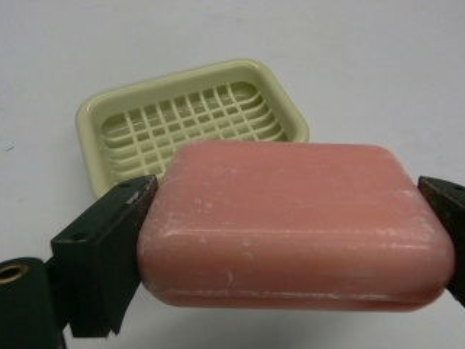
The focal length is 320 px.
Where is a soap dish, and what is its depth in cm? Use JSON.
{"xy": [223, 101], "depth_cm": 21.4}
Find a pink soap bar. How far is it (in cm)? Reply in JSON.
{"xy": [291, 226], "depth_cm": 7.1}
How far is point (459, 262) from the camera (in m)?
0.07
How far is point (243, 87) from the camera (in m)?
0.22
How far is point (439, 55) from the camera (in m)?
0.28
